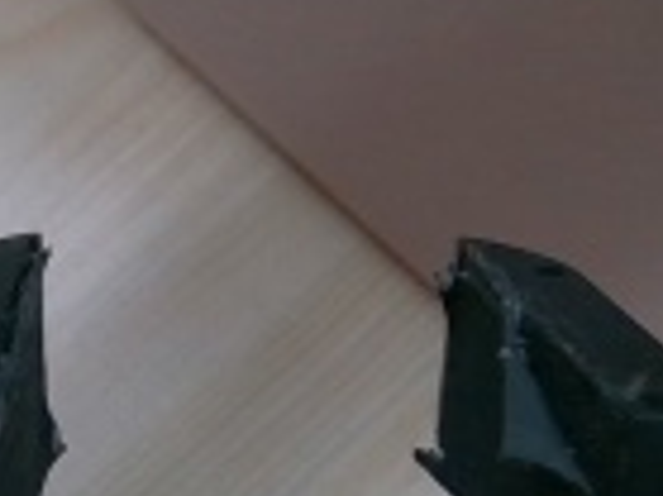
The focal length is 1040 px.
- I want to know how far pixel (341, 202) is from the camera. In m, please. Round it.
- 0.21 m.
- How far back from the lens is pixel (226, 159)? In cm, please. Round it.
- 21 cm.
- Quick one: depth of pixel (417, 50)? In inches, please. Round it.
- 6 in.
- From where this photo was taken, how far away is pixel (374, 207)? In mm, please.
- 200 mm.
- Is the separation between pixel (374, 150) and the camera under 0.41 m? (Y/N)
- Y.
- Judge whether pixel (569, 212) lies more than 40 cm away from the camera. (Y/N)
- N.
